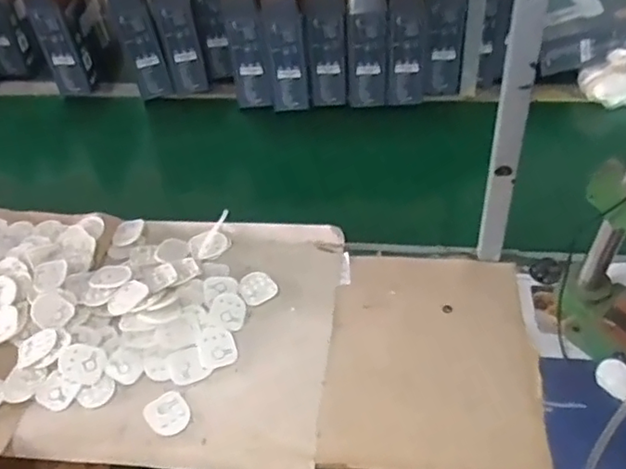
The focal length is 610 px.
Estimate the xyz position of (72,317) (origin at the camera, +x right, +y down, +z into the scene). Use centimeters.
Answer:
(-34.1, 11.8, 87.2)

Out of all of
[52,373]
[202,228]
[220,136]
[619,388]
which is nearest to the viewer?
[619,388]

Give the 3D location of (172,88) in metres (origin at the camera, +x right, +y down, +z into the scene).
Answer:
(-0.291, -0.304, 1.275)

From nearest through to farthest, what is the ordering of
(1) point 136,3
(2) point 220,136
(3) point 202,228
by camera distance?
(3) point 202,228 < (1) point 136,3 < (2) point 220,136

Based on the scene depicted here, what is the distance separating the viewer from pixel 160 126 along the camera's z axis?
4.493 ft

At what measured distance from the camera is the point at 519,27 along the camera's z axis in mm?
648

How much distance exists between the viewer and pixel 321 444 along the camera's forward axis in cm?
74.2

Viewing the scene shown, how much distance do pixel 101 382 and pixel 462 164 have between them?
3.031 feet

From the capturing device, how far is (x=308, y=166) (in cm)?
143.5

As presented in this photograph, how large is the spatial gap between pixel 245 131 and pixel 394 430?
823 millimetres

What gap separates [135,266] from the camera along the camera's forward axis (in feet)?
3.091

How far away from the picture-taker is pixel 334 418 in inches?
30.24

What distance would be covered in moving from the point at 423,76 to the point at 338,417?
0.677 m

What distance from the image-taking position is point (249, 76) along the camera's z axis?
1192 millimetres

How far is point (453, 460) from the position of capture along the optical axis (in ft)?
2.367

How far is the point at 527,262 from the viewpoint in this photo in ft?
3.023

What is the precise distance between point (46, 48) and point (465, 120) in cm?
87.7

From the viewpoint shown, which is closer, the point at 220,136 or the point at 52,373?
the point at 52,373

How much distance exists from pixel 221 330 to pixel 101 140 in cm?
78.0

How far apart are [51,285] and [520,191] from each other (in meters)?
0.932

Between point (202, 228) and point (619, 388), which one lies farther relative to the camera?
point (202, 228)

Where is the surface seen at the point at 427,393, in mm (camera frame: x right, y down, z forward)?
(150, 207, 795)

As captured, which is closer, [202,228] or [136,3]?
[202,228]
